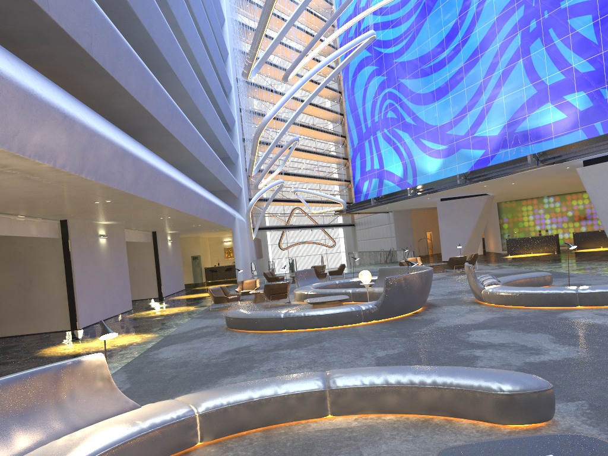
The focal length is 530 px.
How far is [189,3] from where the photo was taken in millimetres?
25911

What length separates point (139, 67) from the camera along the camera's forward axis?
12809mm

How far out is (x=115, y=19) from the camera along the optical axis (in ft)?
51.8

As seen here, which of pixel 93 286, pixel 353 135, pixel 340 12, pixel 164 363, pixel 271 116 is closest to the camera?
pixel 164 363

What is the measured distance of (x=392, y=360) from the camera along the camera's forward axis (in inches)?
311

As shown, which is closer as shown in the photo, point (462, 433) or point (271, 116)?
point (462, 433)

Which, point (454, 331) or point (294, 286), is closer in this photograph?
point (454, 331)

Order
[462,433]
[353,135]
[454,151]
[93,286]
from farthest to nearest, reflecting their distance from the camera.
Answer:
[353,135], [454,151], [93,286], [462,433]

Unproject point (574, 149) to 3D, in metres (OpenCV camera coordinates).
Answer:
(10.17, -3.61, 19.79)

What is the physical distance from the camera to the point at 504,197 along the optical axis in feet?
119

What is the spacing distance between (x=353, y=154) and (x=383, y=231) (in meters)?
11.1

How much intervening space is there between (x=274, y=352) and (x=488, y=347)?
12.0 ft

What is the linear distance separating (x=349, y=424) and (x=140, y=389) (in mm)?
3699

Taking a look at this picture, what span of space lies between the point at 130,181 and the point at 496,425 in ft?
30.9

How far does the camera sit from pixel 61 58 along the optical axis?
12144mm

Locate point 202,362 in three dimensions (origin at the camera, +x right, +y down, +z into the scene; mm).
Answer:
(-1773, 2040, 9214)

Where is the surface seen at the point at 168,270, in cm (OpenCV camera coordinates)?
(-739, 134, 2879)

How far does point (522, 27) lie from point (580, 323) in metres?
19.0

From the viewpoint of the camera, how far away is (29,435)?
4.39 m

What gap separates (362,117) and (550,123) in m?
18.7

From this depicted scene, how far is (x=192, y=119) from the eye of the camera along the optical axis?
27.9 m

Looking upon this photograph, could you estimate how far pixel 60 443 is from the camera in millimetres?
4301

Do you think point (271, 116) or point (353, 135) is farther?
point (353, 135)
